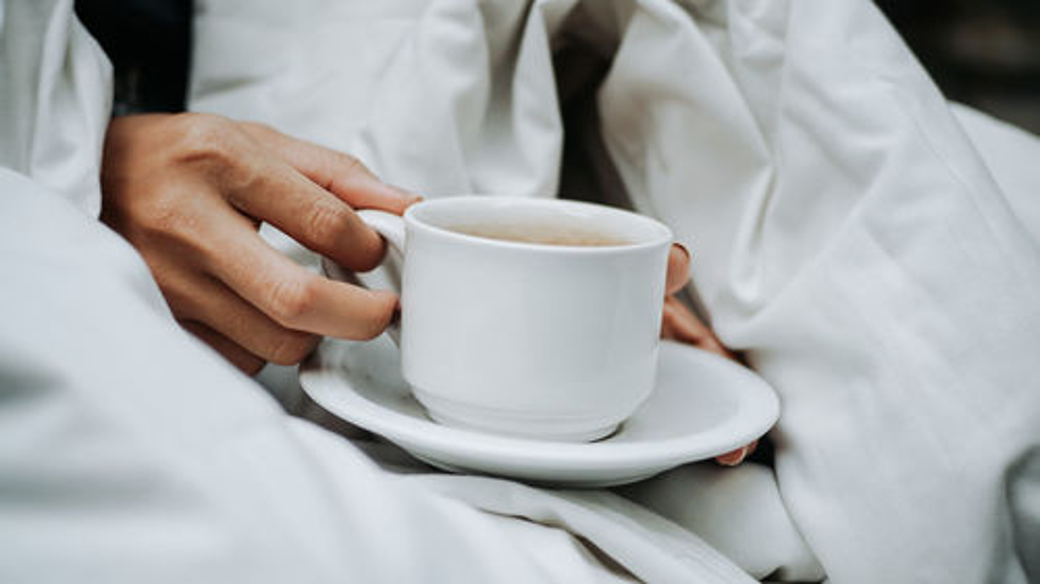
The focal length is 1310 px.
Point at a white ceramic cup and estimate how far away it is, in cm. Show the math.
Position in the image: (529, 314)
Endpoints: (325, 264), (654, 348)
Size in pixels = sqrt((654 - 325)^2 + (348 - 264)^2) = 340 px
Actual size ≈ 10.2 cm
Depth = focal length * actual size / size in pixels = 1310 * 10.2 / 340 = 39.3 cm
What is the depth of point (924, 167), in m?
0.419
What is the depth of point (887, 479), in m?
0.407
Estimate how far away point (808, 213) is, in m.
0.452
